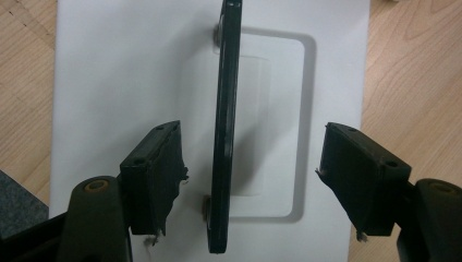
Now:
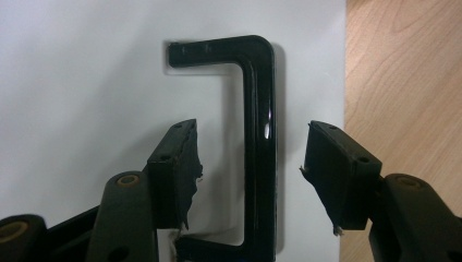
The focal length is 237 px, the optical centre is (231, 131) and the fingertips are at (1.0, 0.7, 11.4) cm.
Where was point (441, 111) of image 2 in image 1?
[444, 113]
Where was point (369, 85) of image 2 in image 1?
[382, 83]
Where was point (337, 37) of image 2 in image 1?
[361, 35]
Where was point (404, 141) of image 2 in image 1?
[411, 136]
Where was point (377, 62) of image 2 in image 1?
[390, 64]
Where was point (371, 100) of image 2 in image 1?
[383, 97]
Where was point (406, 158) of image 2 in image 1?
[412, 152]
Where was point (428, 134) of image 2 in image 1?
[432, 132]
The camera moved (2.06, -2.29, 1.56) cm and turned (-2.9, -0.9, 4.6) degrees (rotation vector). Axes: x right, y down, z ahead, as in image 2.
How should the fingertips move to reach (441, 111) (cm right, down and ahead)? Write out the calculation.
In image 1: (444, 113)
Lens distortion: small
With the camera's turn undone = (444, 113) rotated by (2.9, 0.9, -4.6) degrees = (450, 83)
Shift in y = 83 - 111 = -28 px
Pixels from centre = 83 - 131 = -48 px
Depth = (focal length * move down - pixels from centre * move ahead) / shift = (237 * (-2.29) - (-48) * 1.56) / (-28) = (-542.73 - (-74.88)) / (-28) = -467.85 / (-28) = 16.7 cm
Right of the camera: about 15.0 cm
Down from the camera: about -1.4 cm
From the fingertips = (right, down, depth) - fingertips = (15.0, -1.4, 16.7) - (1.0, 0.7, 11.4) = (14.0, -2.1, 5.3) cm
Would the fingertips close on that exact spot? no
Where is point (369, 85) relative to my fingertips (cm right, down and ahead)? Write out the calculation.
In image 1: (382, 83)
Lens distortion: small
With the camera's turn undone = (382, 83) rotated by (2.9, 0.9, -4.6) degrees = (384, 57)
Shift in y = 57 - 85 = -28 px
Pixels from centre = 57 - 131 = -74 px
Depth = (focal length * move down - pixels from centre * move ahead) / shift = (237 * (-2.29) - (-74) * 1.56) / (-28) = (-542.73 - (-115.44)) / (-28) = -427.29 / (-28) = 15.3 cm
Right of the camera = (x - centre x) * depth / focal length = (369 - 231) * 15.3 / 237 = 8.9 cm
Down from the camera = (y - centre y) * depth / focal length = (85 - 131) * 15.3 / 237 = -3.0 cm
From the fingertips = (right, down, depth) - fingertips = (8.9, -3.0, 15.3) - (1.0, 0.7, 11.4) = (7.9, -3.7, 3.9) cm
Would the fingertips close on that exact spot? no
